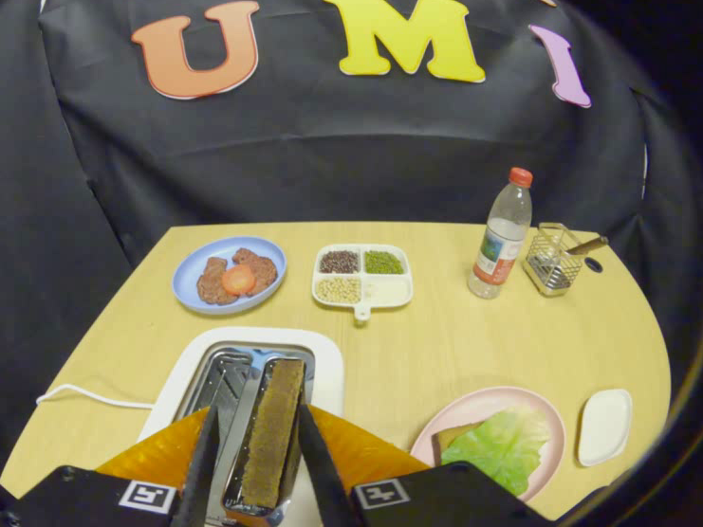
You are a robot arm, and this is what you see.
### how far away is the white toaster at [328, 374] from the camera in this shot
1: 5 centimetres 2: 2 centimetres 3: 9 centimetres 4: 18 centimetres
4: 18 centimetres

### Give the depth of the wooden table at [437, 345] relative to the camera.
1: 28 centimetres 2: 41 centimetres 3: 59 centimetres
2: 41 centimetres

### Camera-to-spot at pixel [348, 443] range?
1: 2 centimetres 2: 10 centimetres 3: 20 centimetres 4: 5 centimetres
2: 10 centimetres

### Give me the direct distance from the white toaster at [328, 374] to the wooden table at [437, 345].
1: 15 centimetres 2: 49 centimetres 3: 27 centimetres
3: 27 centimetres

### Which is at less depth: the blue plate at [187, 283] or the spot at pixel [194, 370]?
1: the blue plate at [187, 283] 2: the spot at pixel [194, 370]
2: the spot at pixel [194, 370]

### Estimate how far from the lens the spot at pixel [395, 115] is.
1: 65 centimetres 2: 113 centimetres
1: 65 centimetres

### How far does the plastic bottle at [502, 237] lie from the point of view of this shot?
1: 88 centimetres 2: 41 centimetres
2: 41 centimetres

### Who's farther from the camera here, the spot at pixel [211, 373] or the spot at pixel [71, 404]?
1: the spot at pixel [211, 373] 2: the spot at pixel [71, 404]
2: the spot at pixel [71, 404]

